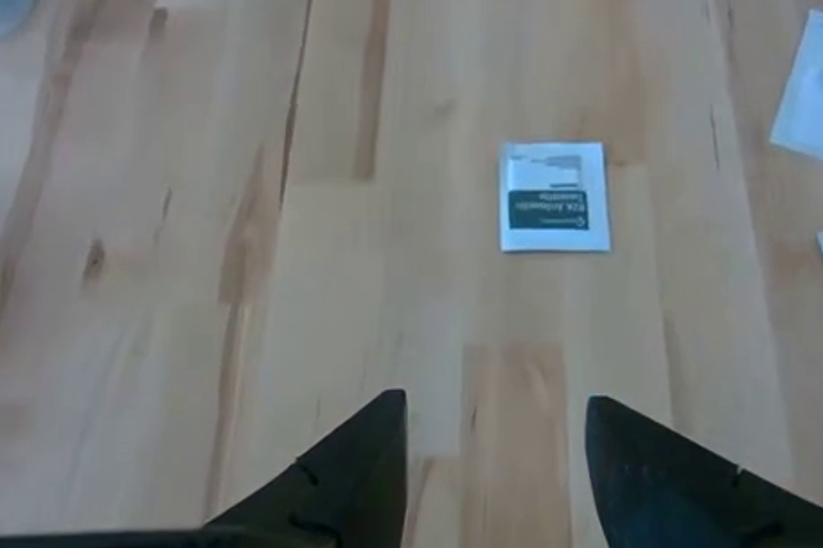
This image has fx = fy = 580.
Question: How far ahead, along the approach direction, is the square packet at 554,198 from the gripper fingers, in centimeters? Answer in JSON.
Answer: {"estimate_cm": 17.8}

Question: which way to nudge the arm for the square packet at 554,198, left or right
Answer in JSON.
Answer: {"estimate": "right"}

